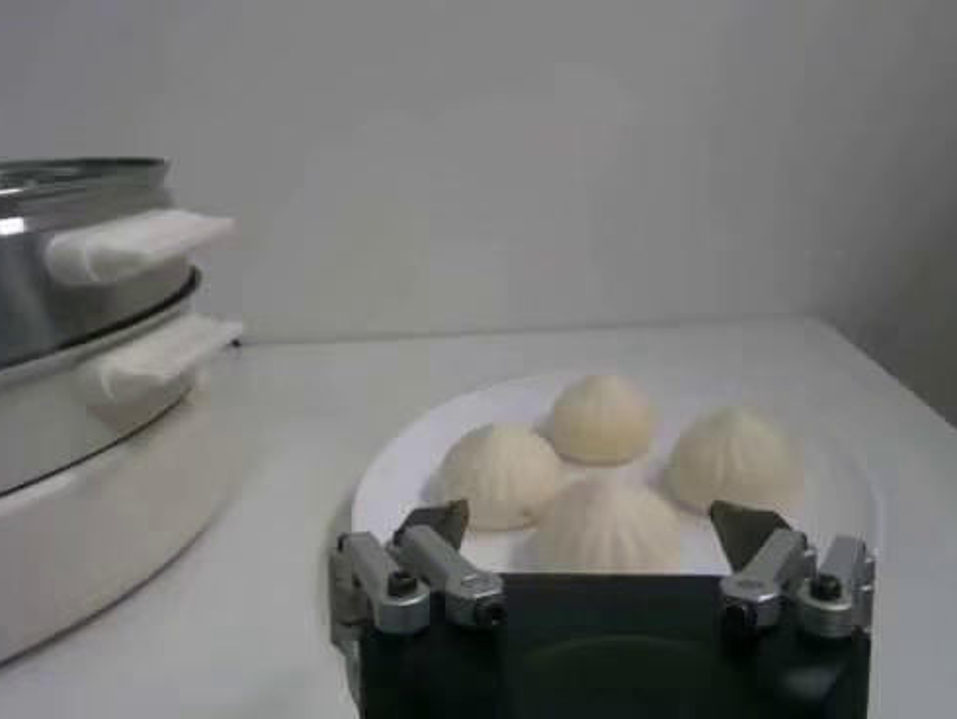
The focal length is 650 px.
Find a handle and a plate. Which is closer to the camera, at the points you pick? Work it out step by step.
Handle: at (100, 253), depth ~ 29.0 cm
Plate: at (834, 510), depth ~ 37.8 cm
Comparison: 29.0 < 37.8
Closer to the camera: handle
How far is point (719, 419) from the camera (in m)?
0.403
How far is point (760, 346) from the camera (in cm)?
66.2
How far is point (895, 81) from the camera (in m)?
0.638
